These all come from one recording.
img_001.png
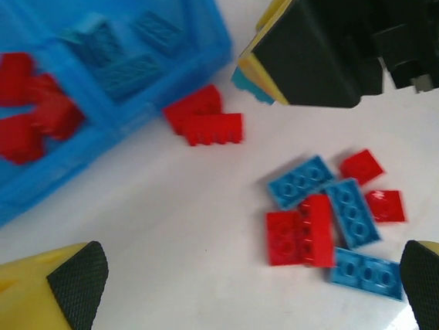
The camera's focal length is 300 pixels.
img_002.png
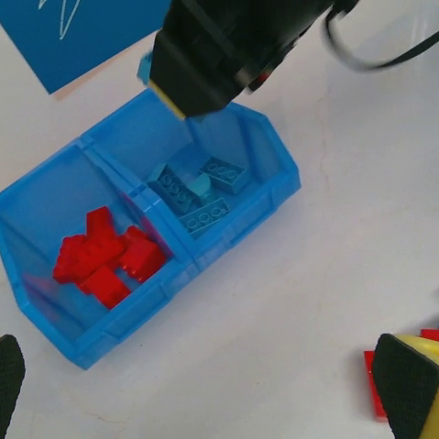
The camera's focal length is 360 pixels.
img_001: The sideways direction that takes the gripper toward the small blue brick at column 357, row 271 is right.
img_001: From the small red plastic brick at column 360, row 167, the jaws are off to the left as seen in the photo.
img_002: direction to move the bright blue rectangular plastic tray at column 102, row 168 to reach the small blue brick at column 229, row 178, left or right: right
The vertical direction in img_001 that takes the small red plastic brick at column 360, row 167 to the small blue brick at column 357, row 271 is down.
